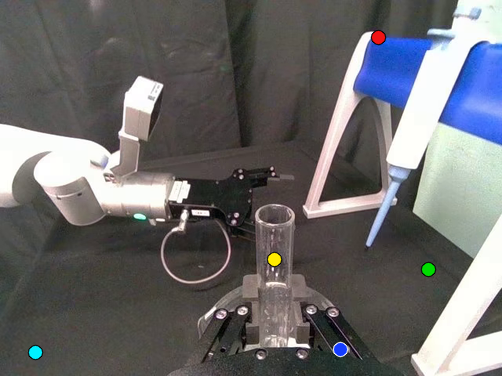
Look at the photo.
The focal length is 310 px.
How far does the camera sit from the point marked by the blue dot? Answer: The depth is 0.115 m.
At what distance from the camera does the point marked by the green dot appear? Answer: That's 0.409 m.
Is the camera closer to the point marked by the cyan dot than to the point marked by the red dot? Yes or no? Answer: yes
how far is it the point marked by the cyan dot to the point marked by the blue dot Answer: 0.352 m or so.
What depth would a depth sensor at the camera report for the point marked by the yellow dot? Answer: About 0.133 m from the camera.
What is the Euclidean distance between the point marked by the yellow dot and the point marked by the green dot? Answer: Straight line: 0.365 m.
